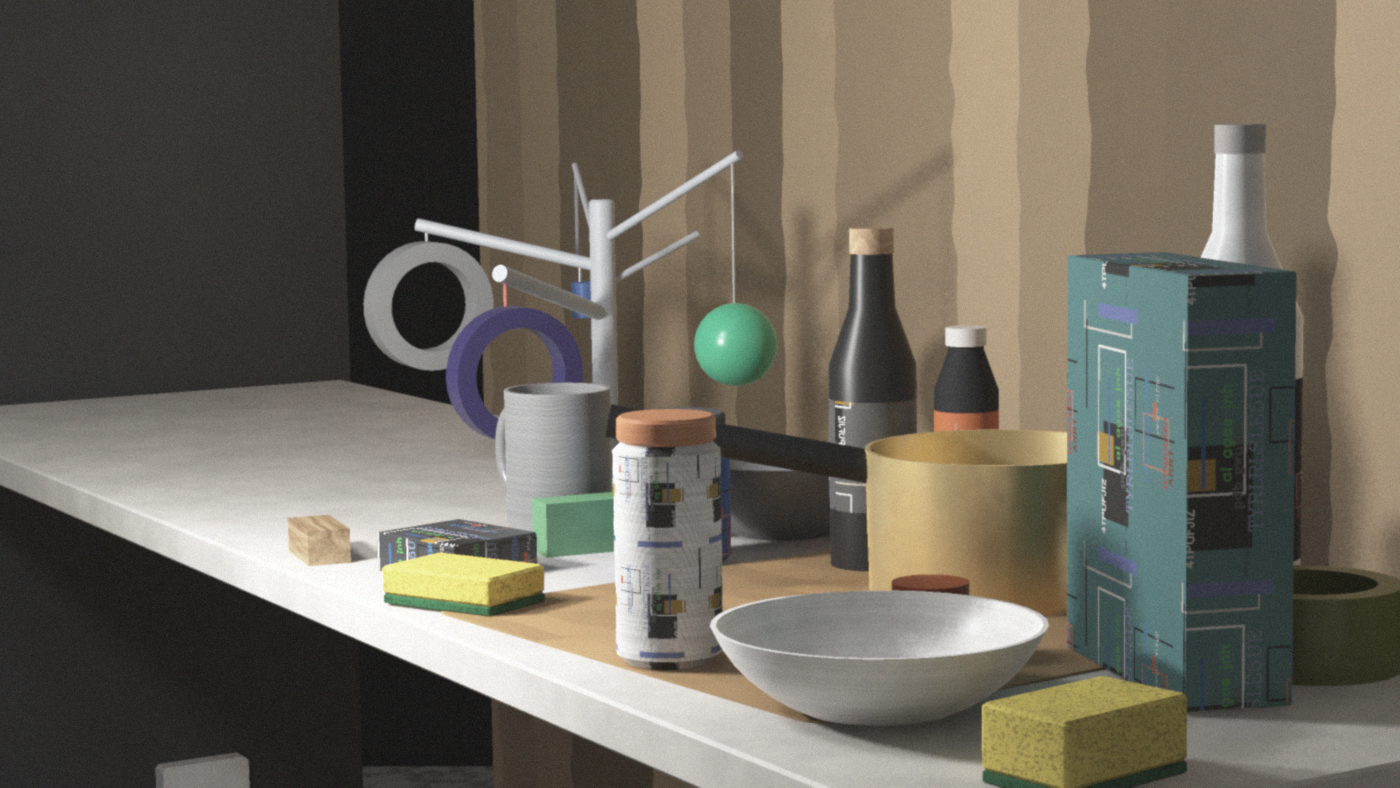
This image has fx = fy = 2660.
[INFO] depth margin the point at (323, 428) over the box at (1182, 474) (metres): 1.23
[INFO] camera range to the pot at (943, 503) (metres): 1.64
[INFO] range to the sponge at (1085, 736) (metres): 1.23
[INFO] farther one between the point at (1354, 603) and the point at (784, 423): point at (784, 423)
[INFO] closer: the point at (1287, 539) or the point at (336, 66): point at (1287, 539)
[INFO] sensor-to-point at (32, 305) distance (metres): 2.85
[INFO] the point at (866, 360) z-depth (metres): 1.78
